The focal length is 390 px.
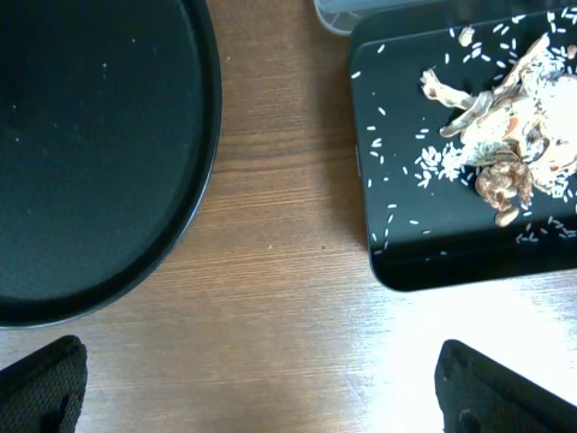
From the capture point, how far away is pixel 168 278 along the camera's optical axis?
317mm

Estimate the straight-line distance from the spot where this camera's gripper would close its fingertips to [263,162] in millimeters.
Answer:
221

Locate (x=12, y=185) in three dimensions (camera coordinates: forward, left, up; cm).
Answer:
(29.5, 22.1, 2.5)

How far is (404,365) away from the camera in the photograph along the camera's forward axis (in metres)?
0.338

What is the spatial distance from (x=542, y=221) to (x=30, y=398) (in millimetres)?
348

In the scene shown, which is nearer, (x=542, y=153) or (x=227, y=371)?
(x=542, y=153)

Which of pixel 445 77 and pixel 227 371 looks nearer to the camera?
pixel 445 77

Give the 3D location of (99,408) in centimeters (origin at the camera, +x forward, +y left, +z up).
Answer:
(33.8, 17.1, -17.3)

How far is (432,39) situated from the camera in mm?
287

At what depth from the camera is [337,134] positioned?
300mm

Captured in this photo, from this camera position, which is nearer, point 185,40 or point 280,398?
point 185,40

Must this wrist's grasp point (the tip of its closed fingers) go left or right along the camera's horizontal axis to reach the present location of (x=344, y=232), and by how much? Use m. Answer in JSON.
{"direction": "right", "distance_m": 0.051}

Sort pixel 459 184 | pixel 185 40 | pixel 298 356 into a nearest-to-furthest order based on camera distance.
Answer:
pixel 185 40 → pixel 459 184 → pixel 298 356

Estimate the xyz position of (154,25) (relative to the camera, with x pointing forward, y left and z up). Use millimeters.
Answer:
(277, 98, 139)

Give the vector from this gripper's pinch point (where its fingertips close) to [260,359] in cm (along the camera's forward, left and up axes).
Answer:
(23.8, 1.7, -8.7)

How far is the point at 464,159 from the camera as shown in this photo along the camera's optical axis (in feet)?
0.993

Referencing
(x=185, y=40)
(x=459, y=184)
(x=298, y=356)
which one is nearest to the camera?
(x=185, y=40)

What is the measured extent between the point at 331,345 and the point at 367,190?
134 mm

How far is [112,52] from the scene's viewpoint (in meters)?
0.280

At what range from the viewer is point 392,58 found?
0.946ft

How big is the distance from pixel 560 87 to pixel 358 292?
20.7 cm

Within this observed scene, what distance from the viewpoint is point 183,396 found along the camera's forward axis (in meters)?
0.338

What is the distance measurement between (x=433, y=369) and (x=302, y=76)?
0.264 meters

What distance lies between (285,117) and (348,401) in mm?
246

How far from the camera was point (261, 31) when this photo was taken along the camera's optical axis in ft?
0.936

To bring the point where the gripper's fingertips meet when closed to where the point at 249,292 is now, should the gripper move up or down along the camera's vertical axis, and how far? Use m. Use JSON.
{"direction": "down", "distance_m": 0.028}

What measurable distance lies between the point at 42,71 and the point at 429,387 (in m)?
0.405
